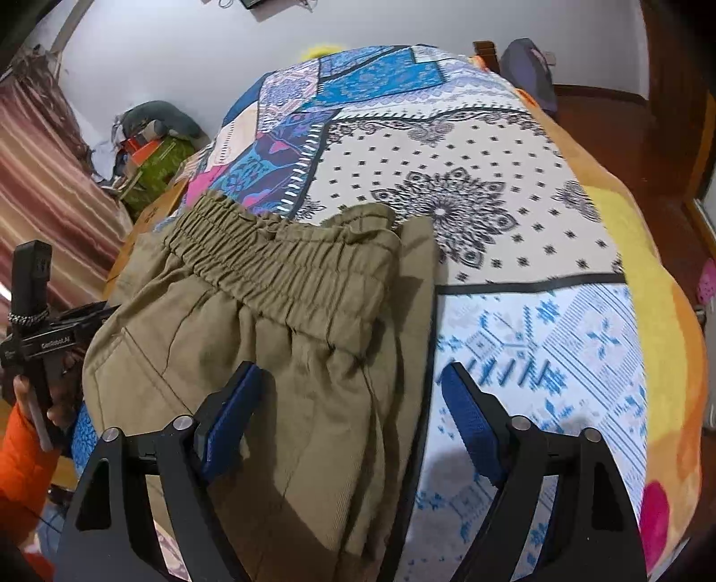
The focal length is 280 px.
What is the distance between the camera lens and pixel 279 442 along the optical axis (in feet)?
0.301

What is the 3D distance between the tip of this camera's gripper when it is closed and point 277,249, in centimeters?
7.4

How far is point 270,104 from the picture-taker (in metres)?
0.521

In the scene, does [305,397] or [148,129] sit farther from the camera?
[148,129]

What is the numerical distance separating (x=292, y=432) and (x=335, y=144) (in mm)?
259

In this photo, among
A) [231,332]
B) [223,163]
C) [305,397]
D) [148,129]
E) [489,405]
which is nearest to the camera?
[489,405]

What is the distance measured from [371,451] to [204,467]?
5.7cm

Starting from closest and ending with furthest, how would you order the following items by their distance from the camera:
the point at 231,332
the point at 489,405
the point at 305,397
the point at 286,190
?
1. the point at 489,405
2. the point at 305,397
3. the point at 231,332
4. the point at 286,190

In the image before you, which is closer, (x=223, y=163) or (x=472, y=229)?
(x=472, y=229)

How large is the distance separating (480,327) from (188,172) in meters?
1.151

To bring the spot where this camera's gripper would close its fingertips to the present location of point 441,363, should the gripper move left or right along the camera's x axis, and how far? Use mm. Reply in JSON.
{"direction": "right", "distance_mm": 42}

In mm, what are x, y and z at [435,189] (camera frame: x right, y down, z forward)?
(67, -84, 198)

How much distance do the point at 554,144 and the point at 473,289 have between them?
0.181 m

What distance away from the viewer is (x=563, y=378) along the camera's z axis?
0.331ft

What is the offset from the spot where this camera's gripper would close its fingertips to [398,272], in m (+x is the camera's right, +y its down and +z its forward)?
(0.023, -0.048, 0.005)

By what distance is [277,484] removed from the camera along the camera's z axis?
8.3 cm

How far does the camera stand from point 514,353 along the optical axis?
116 millimetres

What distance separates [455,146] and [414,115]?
78mm

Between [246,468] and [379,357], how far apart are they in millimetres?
69

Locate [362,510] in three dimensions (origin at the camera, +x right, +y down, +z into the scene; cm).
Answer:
(0.5, 7.6, 7.7)

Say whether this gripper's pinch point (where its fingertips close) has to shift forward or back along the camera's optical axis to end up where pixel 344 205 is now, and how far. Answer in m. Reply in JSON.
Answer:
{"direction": "forward", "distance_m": 0.075}

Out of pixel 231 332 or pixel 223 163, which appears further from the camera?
pixel 223 163

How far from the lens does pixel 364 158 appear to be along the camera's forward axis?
23.4cm

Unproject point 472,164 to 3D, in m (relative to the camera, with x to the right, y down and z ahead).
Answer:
(0.102, -0.110, 0.195)

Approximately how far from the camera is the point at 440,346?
0.419 feet

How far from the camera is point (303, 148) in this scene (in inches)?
10.09

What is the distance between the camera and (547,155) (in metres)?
0.167
